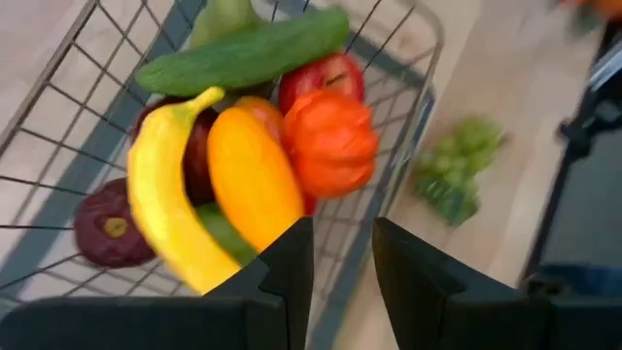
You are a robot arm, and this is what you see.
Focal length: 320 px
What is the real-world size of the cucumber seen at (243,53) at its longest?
159 mm
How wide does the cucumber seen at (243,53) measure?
37 mm
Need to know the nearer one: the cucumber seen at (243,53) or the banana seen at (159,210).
The banana
